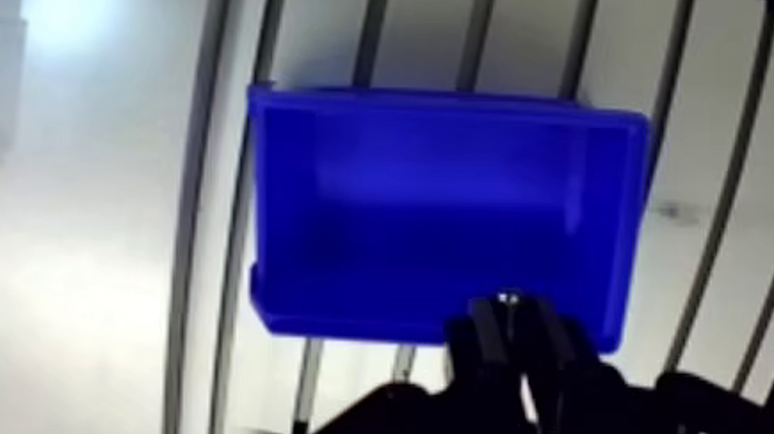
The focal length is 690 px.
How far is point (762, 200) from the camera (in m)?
0.33
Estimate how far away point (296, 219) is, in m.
0.33
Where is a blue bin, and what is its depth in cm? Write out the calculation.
Pixel: (445, 198)
Endpoints: (257, 210), (637, 226)
Span in the image = √((637 − 257)² + (226 − 210)²) = 380 px
Actual span ≈ 16.8 cm
Distance from the camera = focal length × actual span ÷ span in the image = 690 × 16.8 ÷ 380 = 30.5 cm
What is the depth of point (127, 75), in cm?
31.9
